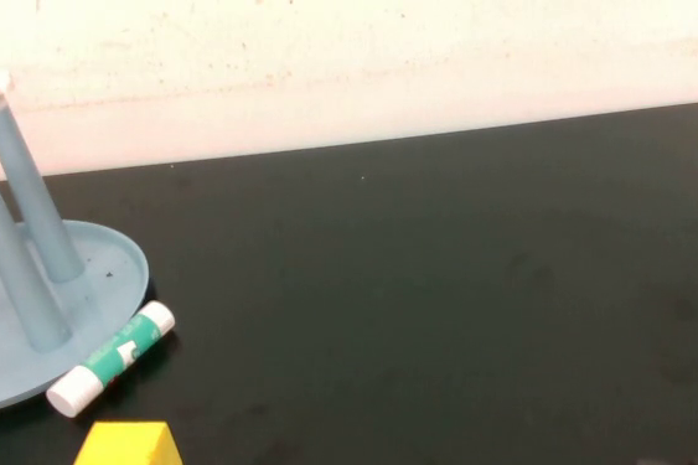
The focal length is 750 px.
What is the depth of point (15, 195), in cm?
38.0
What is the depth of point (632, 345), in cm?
35.7
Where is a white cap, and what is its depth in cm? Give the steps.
Location: (78, 387)
Endpoints: (62, 377), (87, 405)
Size in pixels = sqrt((87 - 62)^2 + (405 - 377)^2) = 38 px
Physical size: about 1.7 cm
Depth = focal length * physical size / size in pixels = 750 * 1.7 / 38 = 33.6 cm
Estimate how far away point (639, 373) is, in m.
0.344
